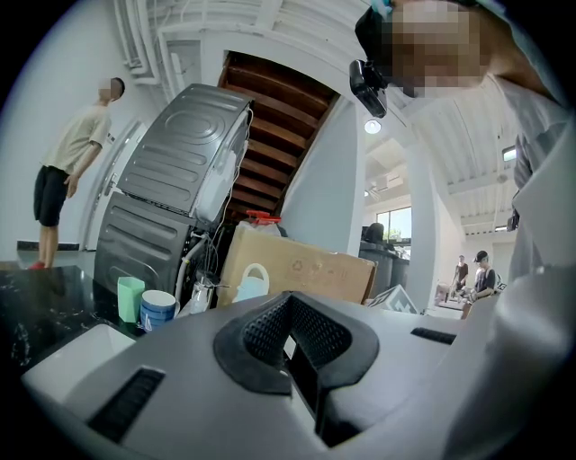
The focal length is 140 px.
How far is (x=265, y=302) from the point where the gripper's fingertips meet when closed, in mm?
32

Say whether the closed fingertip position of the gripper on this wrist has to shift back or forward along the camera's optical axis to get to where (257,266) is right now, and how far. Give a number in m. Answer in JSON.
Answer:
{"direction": "forward", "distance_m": 0.203}

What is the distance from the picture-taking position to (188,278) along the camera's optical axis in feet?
1.823

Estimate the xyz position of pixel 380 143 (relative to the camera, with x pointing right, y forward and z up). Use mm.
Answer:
(1632, 1930, 1495)

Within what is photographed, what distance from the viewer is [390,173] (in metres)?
2.344

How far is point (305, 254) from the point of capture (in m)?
0.387

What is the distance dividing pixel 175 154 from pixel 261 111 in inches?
50.89

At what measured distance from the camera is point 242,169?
1.819 m

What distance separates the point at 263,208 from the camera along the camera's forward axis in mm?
2368

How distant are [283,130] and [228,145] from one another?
1.140 m

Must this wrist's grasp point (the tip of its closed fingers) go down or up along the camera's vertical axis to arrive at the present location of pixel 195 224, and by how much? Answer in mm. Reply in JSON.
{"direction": "up", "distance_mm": 65}

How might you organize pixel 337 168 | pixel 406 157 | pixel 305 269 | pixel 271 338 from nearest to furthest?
pixel 271 338 < pixel 305 269 < pixel 337 168 < pixel 406 157

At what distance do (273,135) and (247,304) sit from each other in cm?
182.6

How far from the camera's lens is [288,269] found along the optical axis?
371 mm

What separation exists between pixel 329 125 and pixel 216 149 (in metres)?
1.654

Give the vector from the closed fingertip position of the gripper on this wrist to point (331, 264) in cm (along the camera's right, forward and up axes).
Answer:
(12.9, 30.6, -6.8)

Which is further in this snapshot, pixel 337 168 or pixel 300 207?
pixel 300 207

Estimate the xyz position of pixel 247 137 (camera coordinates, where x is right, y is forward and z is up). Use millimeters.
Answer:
(-357, 1013, 771)

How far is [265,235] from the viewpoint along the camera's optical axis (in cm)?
35.5

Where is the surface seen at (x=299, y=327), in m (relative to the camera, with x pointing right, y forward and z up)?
(0.008, 0.089, -0.077)

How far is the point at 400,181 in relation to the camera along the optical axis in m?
2.293

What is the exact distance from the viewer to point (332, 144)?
1318mm

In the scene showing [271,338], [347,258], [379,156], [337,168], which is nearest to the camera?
[271,338]

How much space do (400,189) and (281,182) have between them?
100.32 inches

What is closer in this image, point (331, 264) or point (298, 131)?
point (331, 264)

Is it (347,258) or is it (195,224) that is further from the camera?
(195,224)

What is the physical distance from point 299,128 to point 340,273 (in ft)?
5.632
